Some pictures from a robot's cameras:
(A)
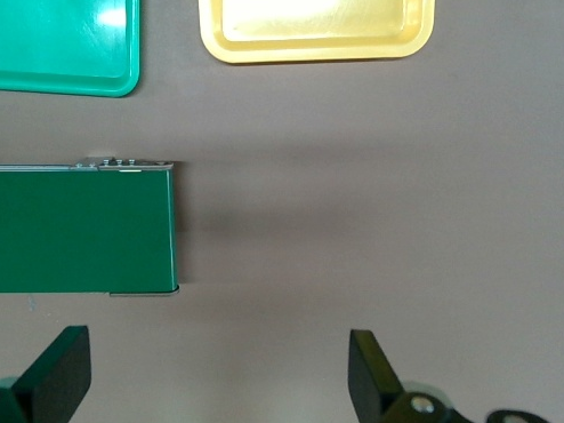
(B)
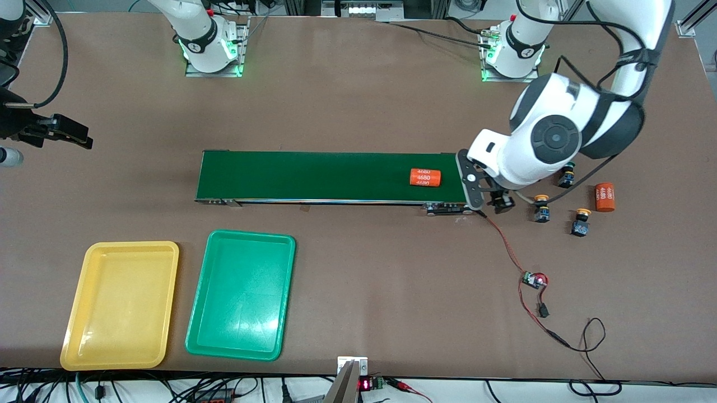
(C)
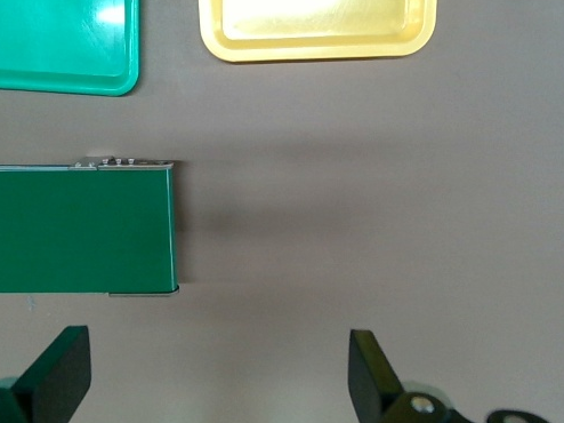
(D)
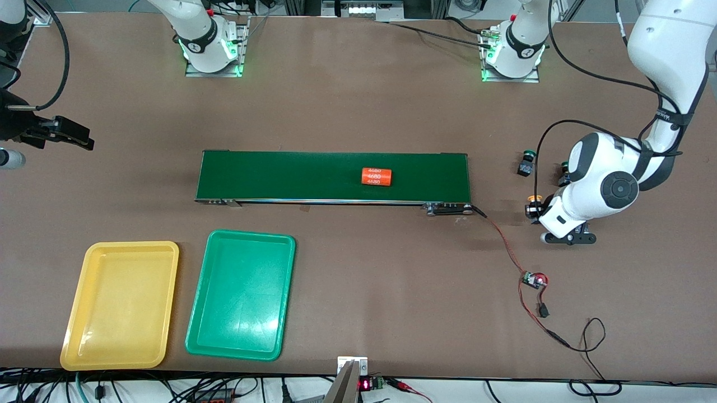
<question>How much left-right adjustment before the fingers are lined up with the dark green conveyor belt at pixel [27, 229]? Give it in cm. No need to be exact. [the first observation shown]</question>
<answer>left: 25</answer>
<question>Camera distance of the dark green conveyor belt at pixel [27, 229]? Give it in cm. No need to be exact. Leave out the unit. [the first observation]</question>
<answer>51</answer>
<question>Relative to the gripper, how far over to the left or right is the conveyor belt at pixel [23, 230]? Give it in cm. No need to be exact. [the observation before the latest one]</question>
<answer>left: 25</answer>
